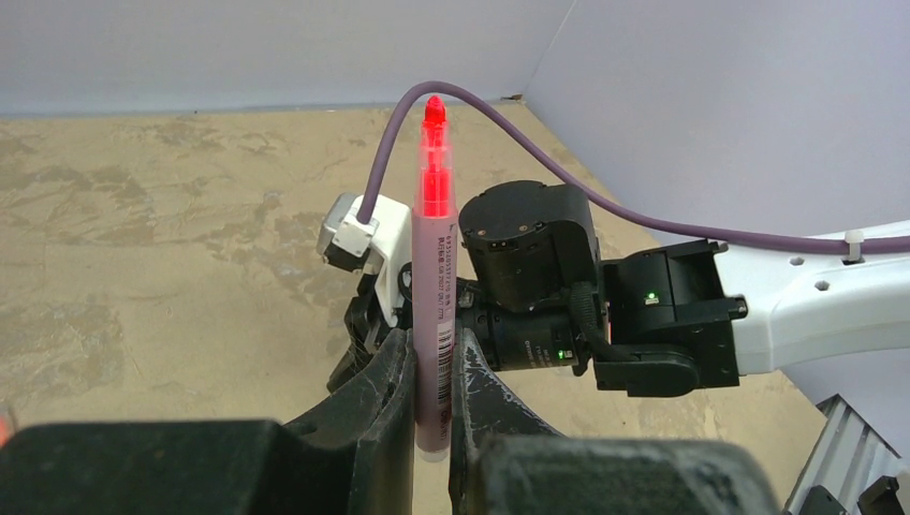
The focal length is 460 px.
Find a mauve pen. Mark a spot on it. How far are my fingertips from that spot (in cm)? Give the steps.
Where the fingertips would meet: at (438, 337), depth ≈ 14.8 cm
Mauve pen: at (435, 269), depth ≈ 11.1 cm
Ahead = object depth - fingertip depth = 11.1 - 14.8 = -3.7 cm
Right of the fingertips ≈ 0.1 cm
Down from the fingertips ≈ -2.2 cm
Straight-line distance = √(ahead² + right² + down²) = √((-3.7)² + 0.1² + (-2.2)²) = 4.3 cm
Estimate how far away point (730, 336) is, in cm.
23.7
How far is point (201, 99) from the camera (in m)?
0.547
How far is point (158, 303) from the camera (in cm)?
37.2
